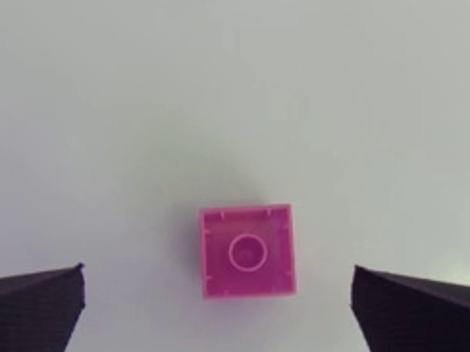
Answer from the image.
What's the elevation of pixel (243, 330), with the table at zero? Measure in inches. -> It's 0.0 in up.
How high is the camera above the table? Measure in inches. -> It's 6.8 in up.
